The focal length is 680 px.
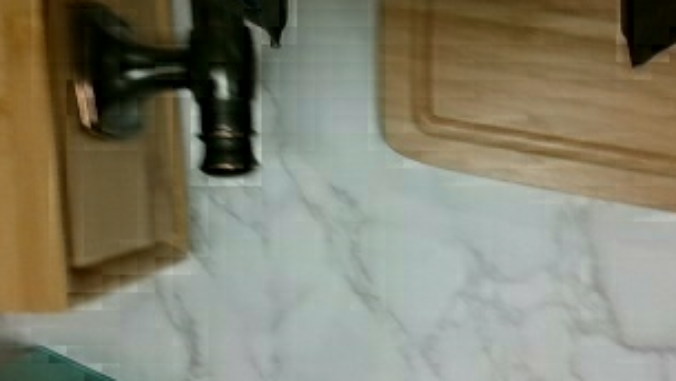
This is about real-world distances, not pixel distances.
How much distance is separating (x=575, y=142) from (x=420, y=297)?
0.351 ft

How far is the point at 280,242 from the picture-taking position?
14.11 inches

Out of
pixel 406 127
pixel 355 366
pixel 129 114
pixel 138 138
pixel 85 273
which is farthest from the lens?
pixel 355 366

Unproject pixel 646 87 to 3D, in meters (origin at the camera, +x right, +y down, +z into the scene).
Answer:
(0.139, -0.047, 0.315)

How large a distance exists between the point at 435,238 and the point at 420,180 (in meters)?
0.030

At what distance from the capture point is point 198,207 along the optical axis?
363 millimetres

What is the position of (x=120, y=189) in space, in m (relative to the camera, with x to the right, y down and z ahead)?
(-0.091, 0.000, 0.283)

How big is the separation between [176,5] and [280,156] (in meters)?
0.096

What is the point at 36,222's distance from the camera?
0.234 meters

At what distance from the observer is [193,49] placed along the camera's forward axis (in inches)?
10.28

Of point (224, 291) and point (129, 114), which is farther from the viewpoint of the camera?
point (224, 291)

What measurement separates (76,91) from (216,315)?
0.524 feet

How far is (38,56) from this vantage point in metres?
0.227

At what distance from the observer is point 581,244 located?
13.31 inches

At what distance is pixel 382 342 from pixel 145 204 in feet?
0.461

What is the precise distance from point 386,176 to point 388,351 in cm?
9.1

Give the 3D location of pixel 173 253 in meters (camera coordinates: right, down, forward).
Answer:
(-0.080, 0.031, 0.332)

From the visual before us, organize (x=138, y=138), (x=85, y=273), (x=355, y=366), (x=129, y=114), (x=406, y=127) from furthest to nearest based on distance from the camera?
(x=355, y=366) > (x=406, y=127) > (x=138, y=138) > (x=129, y=114) > (x=85, y=273)

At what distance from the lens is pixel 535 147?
323 millimetres

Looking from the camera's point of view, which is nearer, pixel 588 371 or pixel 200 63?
pixel 200 63

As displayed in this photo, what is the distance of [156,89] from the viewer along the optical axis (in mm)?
267

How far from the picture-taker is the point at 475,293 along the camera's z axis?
13.66 inches

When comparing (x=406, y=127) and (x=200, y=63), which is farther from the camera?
(x=406, y=127)
